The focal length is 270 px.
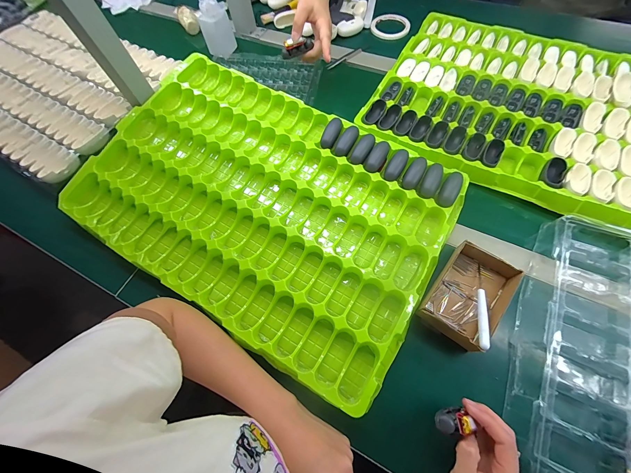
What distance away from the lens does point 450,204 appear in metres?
0.409

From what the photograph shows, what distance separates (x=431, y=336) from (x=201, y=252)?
0.365 m

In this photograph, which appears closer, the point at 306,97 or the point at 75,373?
the point at 75,373

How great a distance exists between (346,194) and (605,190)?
382 millimetres

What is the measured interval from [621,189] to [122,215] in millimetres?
780

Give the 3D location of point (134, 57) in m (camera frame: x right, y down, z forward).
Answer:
(-0.420, -0.416, 0.621)

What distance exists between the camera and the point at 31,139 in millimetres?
510

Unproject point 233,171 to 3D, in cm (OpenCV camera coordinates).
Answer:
(-14.2, -11.3, 46.1)

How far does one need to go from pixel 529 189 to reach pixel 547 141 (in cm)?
12.4

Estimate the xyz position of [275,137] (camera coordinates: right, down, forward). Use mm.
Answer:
(-71, -175, 469)

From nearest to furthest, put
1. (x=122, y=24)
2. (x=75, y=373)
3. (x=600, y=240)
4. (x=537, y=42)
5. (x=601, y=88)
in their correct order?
1. (x=75, y=373)
2. (x=600, y=240)
3. (x=601, y=88)
4. (x=537, y=42)
5. (x=122, y=24)

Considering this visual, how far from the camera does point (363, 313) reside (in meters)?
0.368

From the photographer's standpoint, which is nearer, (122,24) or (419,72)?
(419,72)

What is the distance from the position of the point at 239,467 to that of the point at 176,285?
0.247 meters

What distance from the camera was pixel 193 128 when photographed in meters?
0.477

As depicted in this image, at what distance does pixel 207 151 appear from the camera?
0.471 m

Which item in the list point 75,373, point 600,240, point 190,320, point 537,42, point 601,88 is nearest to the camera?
point 75,373

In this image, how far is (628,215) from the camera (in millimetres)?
374

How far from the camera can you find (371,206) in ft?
1.432

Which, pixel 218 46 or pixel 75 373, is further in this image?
pixel 218 46

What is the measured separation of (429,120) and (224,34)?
1.648 feet

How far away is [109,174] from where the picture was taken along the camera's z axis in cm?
46.2

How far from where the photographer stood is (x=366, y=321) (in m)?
0.360
